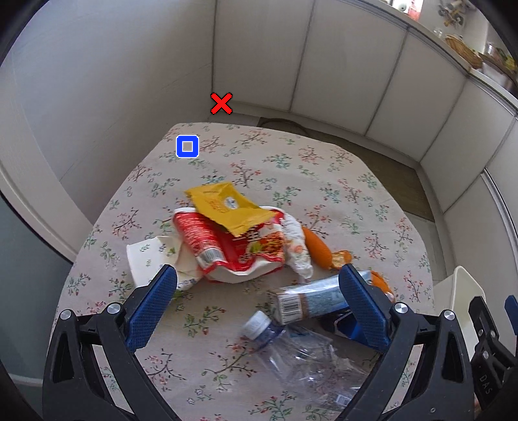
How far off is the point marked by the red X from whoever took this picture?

91.4 cm

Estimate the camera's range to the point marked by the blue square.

36.6 cm

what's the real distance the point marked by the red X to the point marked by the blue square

70.1 cm

